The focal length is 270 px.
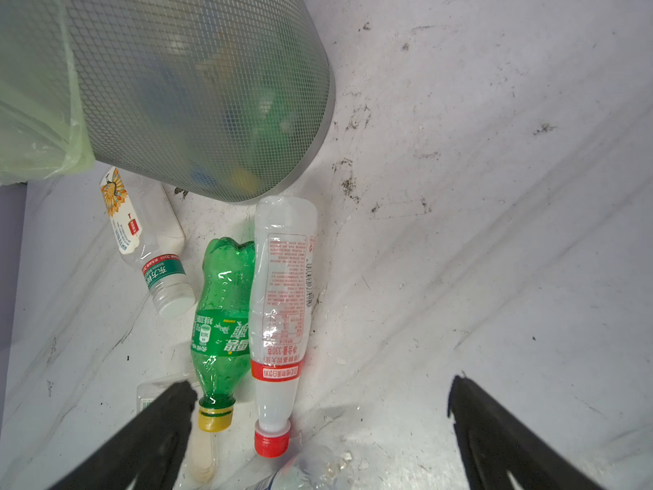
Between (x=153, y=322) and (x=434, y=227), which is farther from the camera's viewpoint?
(x=153, y=322)

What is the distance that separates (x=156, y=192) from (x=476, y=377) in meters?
0.393

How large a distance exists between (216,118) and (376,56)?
0.185 meters

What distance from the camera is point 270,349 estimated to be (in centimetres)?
22.5

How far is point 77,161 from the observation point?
0.529 feet

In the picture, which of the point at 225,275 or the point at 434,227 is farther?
the point at 225,275

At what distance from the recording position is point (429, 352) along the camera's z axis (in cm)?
21.9

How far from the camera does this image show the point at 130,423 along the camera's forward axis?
7.4cm

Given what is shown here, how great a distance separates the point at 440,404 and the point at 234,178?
24.9cm

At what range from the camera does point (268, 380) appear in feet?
0.747

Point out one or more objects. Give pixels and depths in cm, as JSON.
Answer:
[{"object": "bin", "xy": [194, 84], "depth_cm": 17.2}, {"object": "green bottle", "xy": [224, 313], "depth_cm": 24.6}, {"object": "counter", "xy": [524, 191], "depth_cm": 21.0}]

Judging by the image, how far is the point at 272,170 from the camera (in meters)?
0.274

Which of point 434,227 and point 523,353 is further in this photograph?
point 434,227

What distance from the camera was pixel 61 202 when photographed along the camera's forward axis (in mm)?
544

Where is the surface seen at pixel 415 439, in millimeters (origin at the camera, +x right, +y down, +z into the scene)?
(67, 138, 214)

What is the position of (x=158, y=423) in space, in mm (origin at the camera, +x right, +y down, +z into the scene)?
(-48, 47, 78)

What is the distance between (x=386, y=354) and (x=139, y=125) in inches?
9.38

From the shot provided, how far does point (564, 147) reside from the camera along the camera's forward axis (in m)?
0.204
